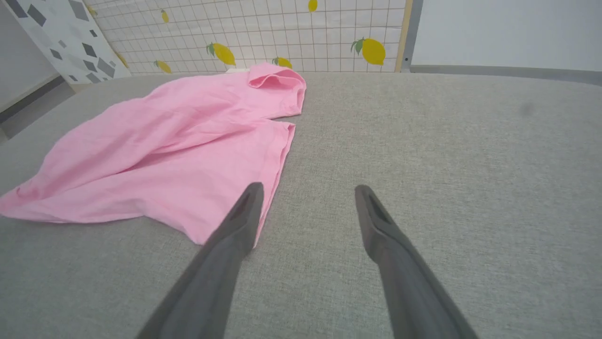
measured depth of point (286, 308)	16.3 cm
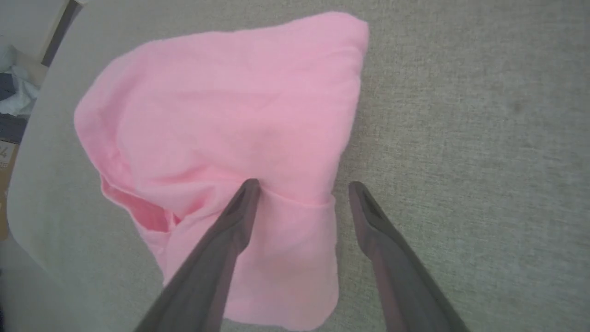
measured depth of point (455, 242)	11.3 cm
